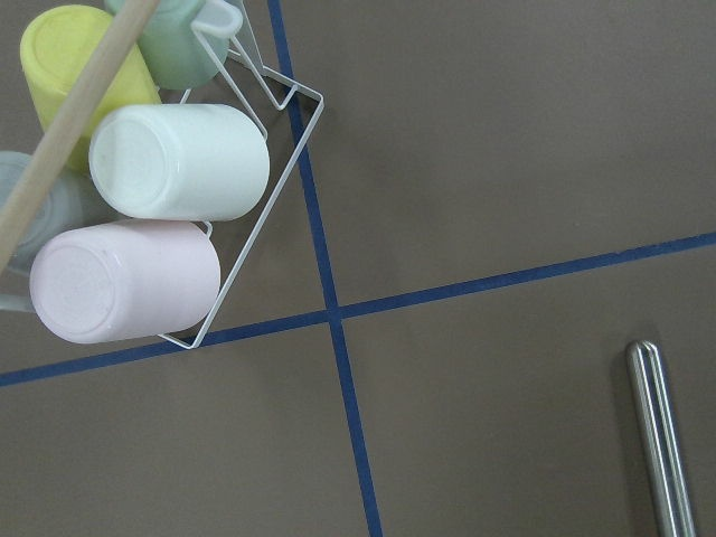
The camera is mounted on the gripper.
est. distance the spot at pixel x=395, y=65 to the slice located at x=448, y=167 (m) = not in frame
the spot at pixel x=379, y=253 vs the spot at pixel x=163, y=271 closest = spot at pixel x=163, y=271
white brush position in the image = no white brush in this image
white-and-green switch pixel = white-and-green switch not visible
